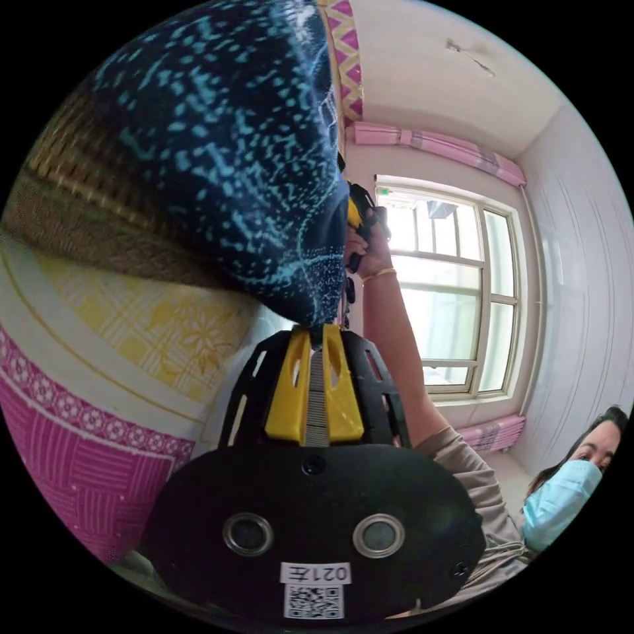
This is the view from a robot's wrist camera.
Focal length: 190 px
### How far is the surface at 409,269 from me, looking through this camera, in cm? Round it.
I'd estimate 146 cm.

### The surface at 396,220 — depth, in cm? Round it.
Its depth is about 141 cm.

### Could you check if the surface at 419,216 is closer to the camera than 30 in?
no

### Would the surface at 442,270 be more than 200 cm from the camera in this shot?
no

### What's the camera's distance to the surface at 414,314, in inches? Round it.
It's about 60 in away.

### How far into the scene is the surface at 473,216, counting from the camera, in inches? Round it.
I'd say 50 in.

